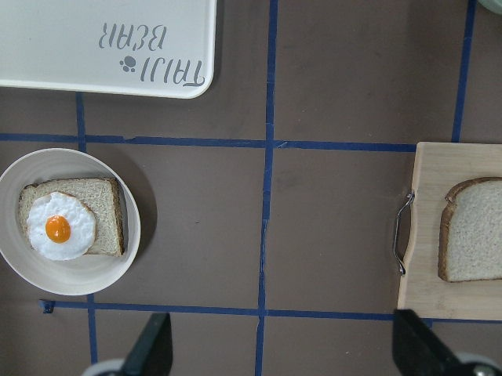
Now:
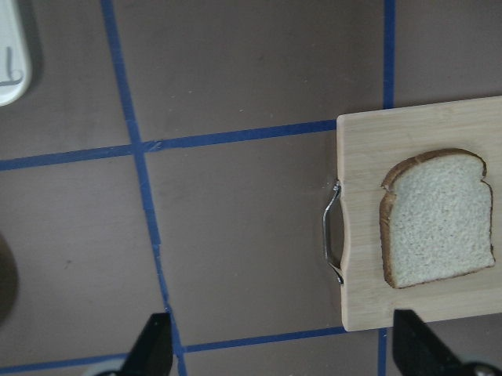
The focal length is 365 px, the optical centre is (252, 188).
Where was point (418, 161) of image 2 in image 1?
[476, 182]
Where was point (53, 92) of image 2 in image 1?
[222, 96]
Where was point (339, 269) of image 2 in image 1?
[402, 261]
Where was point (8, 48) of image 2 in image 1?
[199, 61]
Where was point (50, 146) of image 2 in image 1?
[208, 133]
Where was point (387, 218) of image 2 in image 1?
[448, 223]
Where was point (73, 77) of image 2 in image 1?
[238, 88]
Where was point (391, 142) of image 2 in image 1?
[456, 165]
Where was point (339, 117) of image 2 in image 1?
[419, 142]
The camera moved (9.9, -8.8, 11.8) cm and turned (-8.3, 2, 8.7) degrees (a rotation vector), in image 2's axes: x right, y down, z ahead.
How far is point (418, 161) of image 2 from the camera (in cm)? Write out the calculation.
Same point in image 1: (476, 182)
Lens distortion: small
With the camera's turn undone = (476, 182) rotated by (8.3, -2, -8.7) degrees = (456, 96)
Shift in y = 96 - 161 = -65 px
Pixels from centre = 96 - 188 = -92 px
Depth = (focal length * move down - pixels from centre * move ahead) / shift = (365 * (-8.8) - (-92) * 11.8) / (-65) = (-3212 - (-1085.6)) / (-65) = -2126.4 / (-65) = 32.7 cm
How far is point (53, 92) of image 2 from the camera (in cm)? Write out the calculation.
Same point in image 1: (222, 96)
Lens distortion: small
With the camera's turn undone = (222, 96) rotated by (8.3, -2, -8.7) degrees = (189, 44)
Shift in x = 189 - 53 = 136 px
Pixels from centre = 189 - 252 = -63 px
Depth = (focal length * move right - pixels from centre * move ahead) / shift = (365 * 9.9 - (-63) * 11.8) / 136 = (3613.5 - (-743.4)) / 136 = 4356.9 / 136 = 32.0 cm
